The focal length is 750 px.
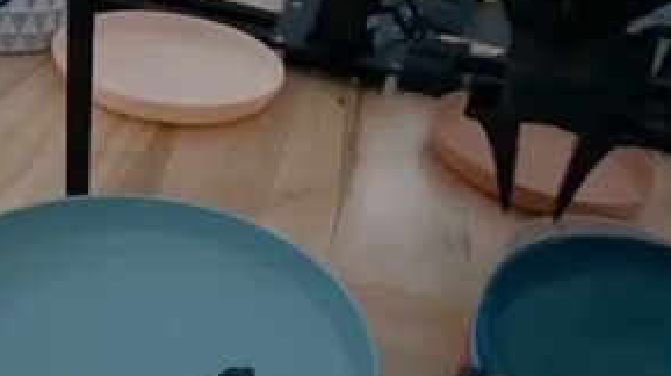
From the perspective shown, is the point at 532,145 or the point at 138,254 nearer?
the point at 138,254

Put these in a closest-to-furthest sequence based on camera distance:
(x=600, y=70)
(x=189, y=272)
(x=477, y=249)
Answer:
1. (x=189, y=272)
2. (x=600, y=70)
3. (x=477, y=249)

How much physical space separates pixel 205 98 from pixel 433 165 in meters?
0.182

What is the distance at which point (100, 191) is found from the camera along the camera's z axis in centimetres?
46.0

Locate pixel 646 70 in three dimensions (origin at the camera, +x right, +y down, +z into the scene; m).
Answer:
(0.160, -0.059, 0.405)

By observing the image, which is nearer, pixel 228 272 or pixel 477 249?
pixel 228 272

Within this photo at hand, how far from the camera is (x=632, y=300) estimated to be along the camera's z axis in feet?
1.106

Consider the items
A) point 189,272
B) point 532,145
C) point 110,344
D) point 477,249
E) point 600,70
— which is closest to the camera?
point 110,344

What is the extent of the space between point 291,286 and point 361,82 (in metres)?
0.399

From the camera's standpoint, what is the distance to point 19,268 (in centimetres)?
30.6

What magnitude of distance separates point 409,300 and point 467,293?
10.1 centimetres

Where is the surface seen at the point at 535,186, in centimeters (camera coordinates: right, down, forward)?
(14.8, 0.0, 57.3)

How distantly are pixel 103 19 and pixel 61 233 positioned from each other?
1.206 ft

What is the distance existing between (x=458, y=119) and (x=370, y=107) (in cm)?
7.5

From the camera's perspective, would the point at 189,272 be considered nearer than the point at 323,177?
Yes

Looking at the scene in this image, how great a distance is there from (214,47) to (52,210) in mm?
367

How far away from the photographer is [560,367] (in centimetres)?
30.0

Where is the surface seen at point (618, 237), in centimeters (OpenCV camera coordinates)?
(12.7, 2.3, 34.5)

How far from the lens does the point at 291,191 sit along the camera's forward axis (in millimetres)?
511

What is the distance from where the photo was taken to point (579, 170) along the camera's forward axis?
44.5 cm

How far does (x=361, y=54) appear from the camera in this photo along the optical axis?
70.6 cm

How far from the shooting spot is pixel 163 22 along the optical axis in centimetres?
67.8

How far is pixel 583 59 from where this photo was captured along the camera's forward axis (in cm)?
39.0
